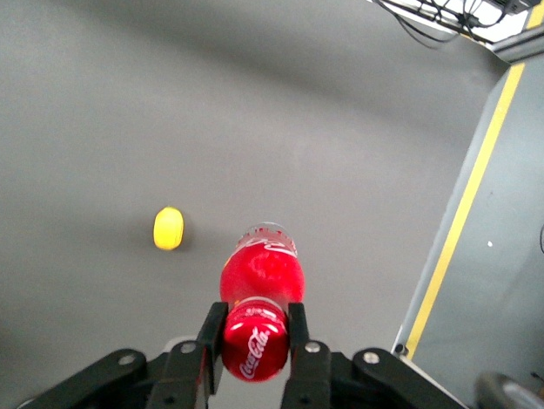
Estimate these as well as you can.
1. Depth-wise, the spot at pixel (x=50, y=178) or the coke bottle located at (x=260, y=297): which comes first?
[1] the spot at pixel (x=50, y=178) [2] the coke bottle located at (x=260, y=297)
[2]
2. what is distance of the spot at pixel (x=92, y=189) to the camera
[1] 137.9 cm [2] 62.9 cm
[2]
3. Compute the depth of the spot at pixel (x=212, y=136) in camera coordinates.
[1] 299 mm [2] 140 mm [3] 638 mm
[3]
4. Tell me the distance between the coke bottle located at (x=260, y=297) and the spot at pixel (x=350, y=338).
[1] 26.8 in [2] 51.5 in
[1]
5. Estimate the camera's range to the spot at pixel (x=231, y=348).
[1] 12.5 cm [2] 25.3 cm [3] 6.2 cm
[1]
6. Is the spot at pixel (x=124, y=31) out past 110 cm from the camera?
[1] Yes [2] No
[2]
